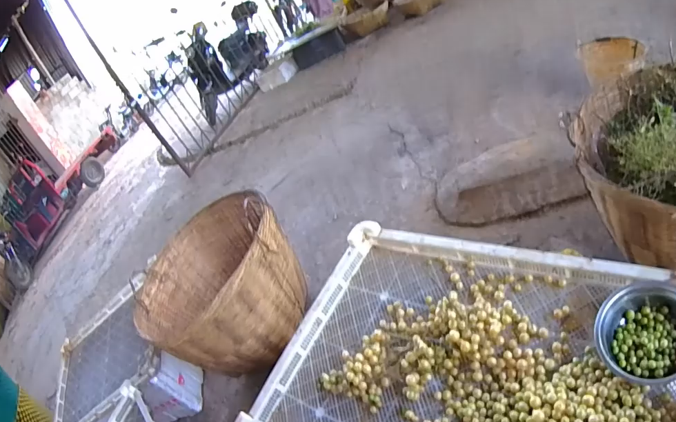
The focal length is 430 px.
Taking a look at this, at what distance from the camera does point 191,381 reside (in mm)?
1521

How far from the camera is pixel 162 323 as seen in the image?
1.466 meters

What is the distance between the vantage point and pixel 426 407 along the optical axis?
2.220 ft

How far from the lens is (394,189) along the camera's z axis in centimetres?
173.0

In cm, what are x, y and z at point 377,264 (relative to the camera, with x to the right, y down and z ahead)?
(9.3, 12.4, 99.5)

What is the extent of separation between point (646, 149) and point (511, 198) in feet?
2.152

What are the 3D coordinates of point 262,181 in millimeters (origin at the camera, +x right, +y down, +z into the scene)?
(-457, -180, 2510)

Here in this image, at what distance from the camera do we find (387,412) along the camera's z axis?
0.717 meters

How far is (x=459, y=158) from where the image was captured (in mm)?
1609

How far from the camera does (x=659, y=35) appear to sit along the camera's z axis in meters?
1.467

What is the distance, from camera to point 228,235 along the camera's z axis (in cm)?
164.1

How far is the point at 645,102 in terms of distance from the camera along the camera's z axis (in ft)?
2.835

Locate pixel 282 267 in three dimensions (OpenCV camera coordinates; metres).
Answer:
(-0.170, 0.165, 1.272)

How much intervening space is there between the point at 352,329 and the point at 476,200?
28.24 inches
